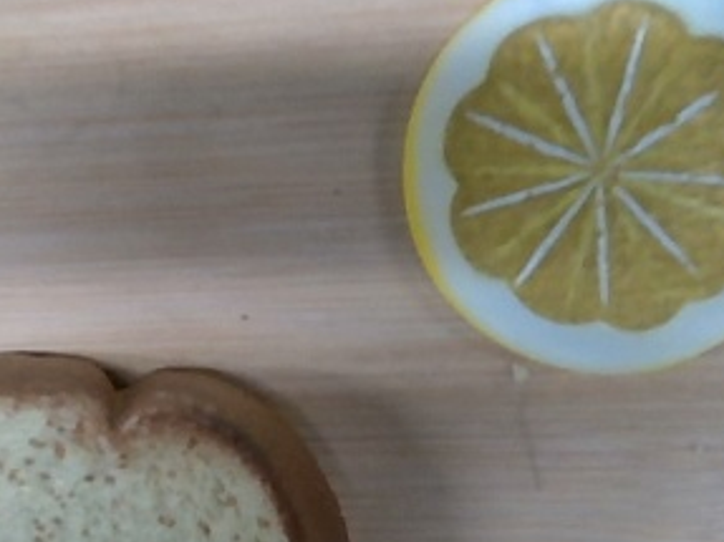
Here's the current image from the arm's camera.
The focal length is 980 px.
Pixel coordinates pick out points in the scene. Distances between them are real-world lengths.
How far is the spot at 56,187 located from the spot at 621,412? Reply in plain English.
The distance is about 3.7 inches.

How far back from the lens is the lemon slice at 619,162? Reply in plain English.
5.4 inches.

What distance is the spot at 117,225 from the camera at? Reply in plain English.
About 5.9 inches.

For this image, is the spot at 298,316 less than 4.4 inches away from the camera? Write 1 for yes and 0 for no.
0

